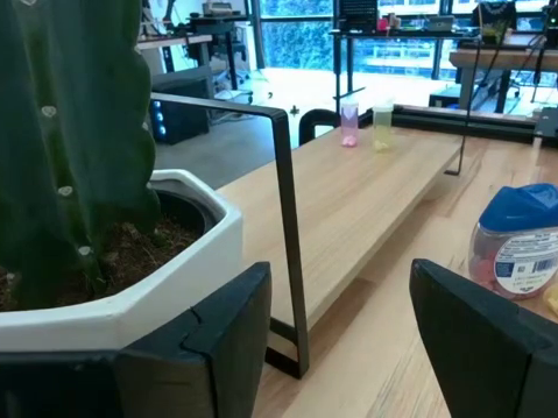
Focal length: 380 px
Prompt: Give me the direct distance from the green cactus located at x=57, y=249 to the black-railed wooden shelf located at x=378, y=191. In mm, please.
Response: Estimated: 311 millimetres.

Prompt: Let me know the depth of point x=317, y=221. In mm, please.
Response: 351 millimetres or so.

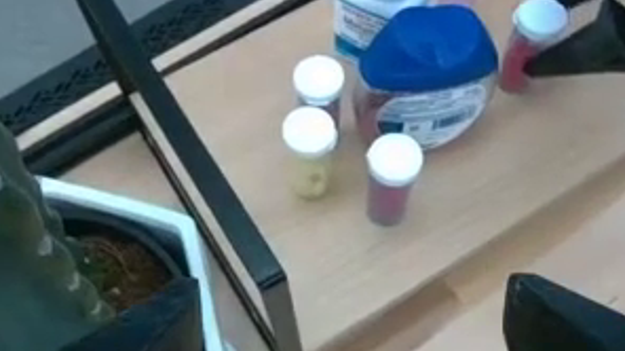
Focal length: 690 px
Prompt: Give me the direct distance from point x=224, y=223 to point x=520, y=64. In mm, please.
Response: Estimated: 235 millimetres.

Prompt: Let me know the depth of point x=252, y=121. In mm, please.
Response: 418 millimetres or so.

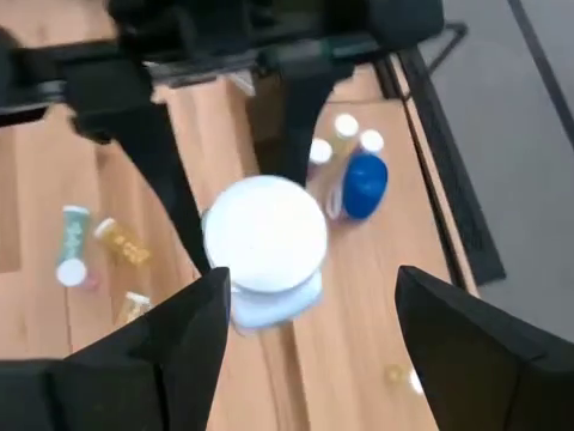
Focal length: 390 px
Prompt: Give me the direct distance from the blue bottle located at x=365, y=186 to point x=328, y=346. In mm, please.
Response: Estimated: 175 millimetres.

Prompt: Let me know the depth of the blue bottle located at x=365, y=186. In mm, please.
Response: 372 millimetres or so.

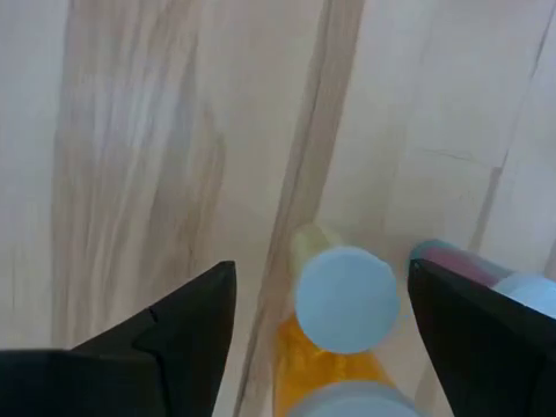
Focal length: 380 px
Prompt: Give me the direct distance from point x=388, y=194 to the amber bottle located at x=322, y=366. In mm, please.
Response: Estimated: 72 millimetres.

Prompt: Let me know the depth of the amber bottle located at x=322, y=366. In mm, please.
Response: 116 millimetres or so.

